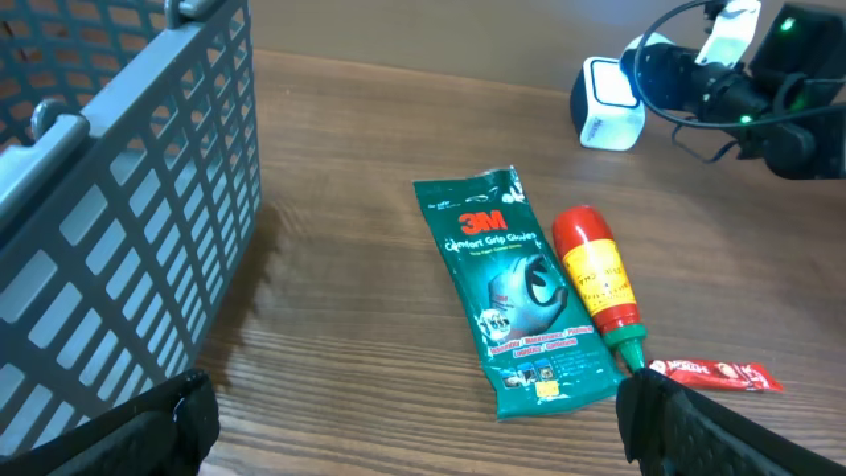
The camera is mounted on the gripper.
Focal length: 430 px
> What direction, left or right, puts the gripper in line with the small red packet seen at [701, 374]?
Right, as far as I can tell.
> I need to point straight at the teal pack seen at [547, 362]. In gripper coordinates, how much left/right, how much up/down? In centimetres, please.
Go 11.3 centimetres right and 20.4 centimetres down.
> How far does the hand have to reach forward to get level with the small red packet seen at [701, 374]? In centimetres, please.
Estimated 24.7 centimetres.
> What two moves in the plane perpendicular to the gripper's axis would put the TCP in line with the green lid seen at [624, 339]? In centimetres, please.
You'd move 19.2 centimetres right and 19.5 centimetres down.
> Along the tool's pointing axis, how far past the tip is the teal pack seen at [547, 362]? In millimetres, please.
234 millimetres.
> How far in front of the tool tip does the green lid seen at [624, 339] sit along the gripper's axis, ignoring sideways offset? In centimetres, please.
It's 25.7 centimetres.
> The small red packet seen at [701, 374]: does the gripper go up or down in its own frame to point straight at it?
Shift down.
